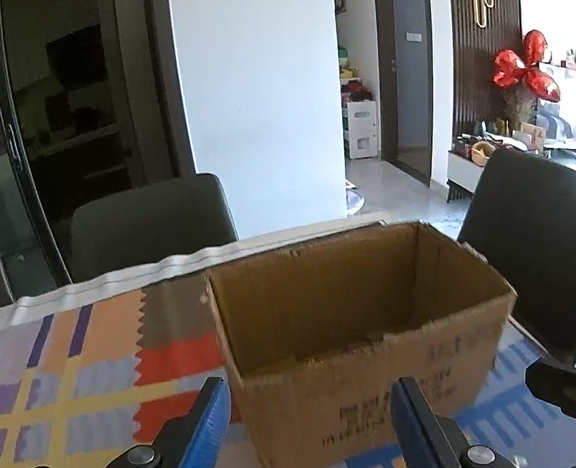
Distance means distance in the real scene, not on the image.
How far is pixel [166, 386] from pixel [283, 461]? approximately 0.20 metres
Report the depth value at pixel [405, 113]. approximately 3.40 metres
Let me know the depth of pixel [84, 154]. approximately 2.95 metres
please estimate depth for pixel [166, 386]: approximately 0.40 metres
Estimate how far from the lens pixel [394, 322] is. approximately 0.43 metres
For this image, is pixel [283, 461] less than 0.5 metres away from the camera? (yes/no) yes
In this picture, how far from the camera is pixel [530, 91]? approximately 2.09 metres
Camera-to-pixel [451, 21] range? approximately 2.01 metres
